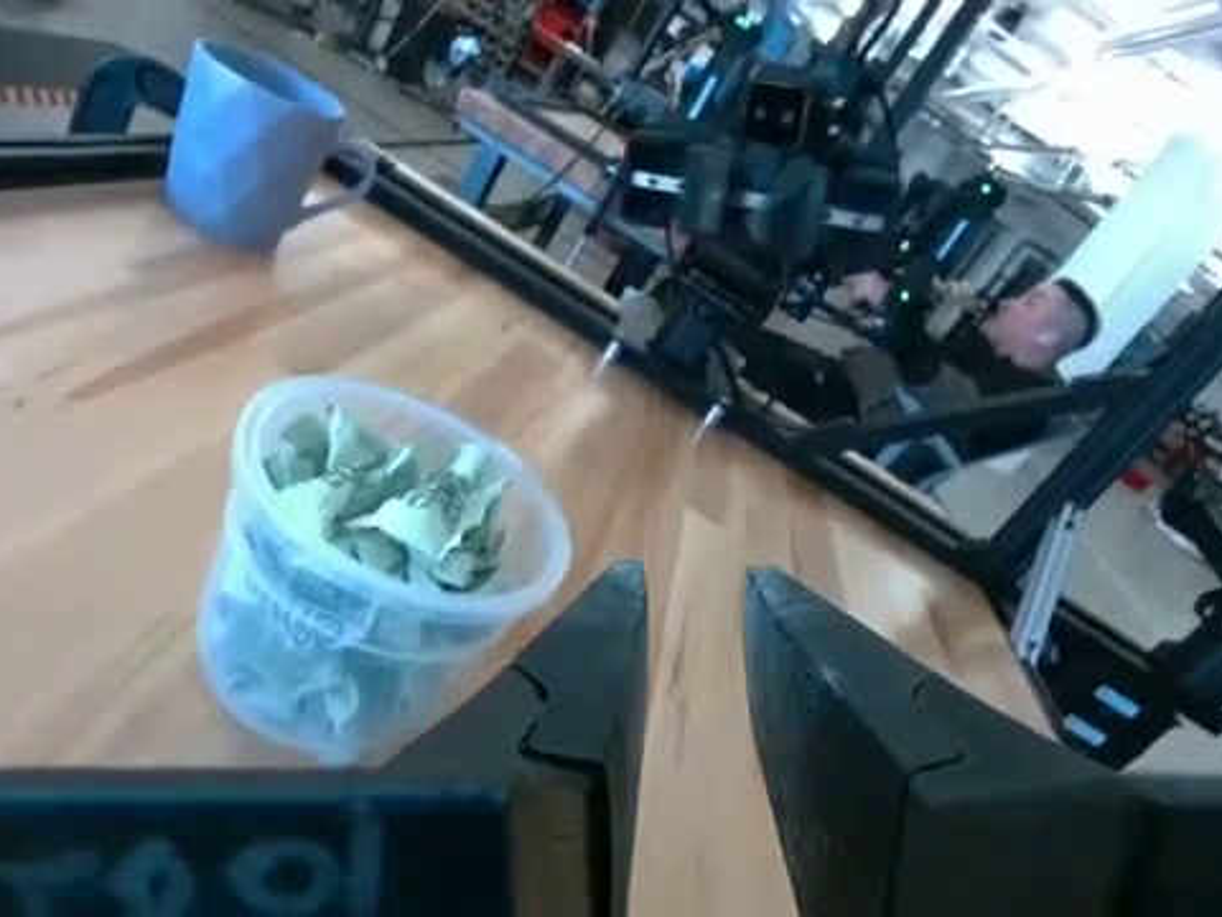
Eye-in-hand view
The camera defines the axes x right, y down, z forward. What's the position of the round plastic cup relative to it in centimetres? Answer: (-7.6, 4.7, 21.5)
What is the camera-relative position of the mug, in centimetres, with the axes x right, y down, z forward? Answer: (-21.3, -20.1, 47.0)
